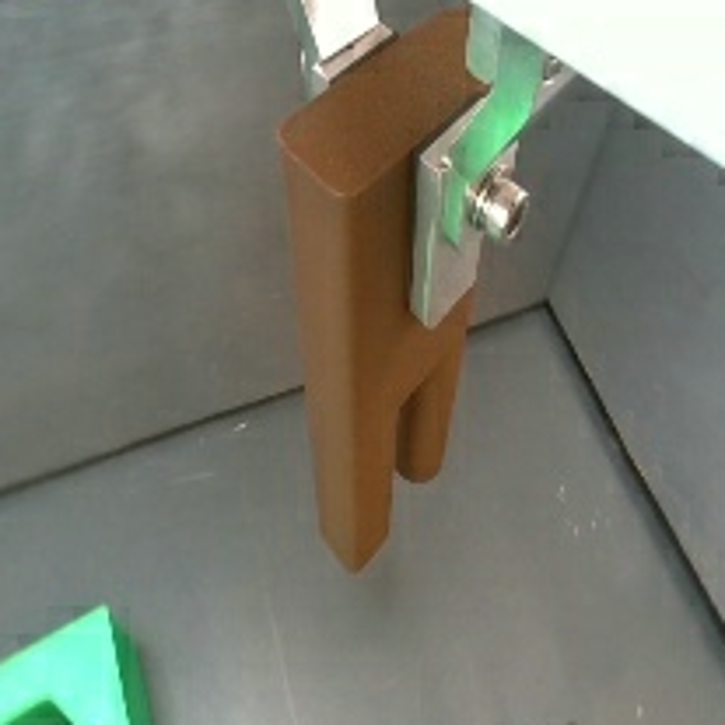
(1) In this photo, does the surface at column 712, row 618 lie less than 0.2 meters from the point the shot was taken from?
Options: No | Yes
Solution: No
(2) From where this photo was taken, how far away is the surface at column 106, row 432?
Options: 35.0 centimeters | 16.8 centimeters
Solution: 35.0 centimeters
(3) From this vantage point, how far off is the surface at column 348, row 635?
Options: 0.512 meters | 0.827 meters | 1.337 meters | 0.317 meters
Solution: 0.317 meters
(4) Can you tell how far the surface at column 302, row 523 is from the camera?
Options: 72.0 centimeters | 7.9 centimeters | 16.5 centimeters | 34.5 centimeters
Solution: 34.5 centimeters
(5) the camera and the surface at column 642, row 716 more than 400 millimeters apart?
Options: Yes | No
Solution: No
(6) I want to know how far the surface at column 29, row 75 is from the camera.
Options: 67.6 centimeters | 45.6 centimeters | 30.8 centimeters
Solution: 30.8 centimeters
